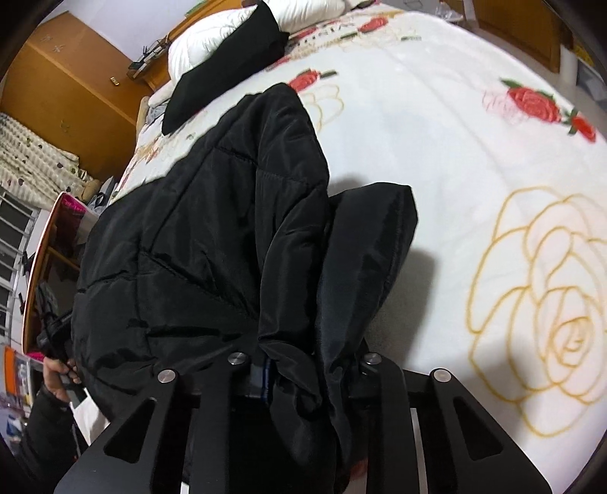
Of point column 245, row 379 and point column 300, row 257, the camera is farther from point column 300, row 257.
The Euclidean distance from point column 227, row 193 to point column 300, row 257 measures 7.8 centimeters.
The image puts point column 381, row 103 at a depth of 23.7 centimeters.
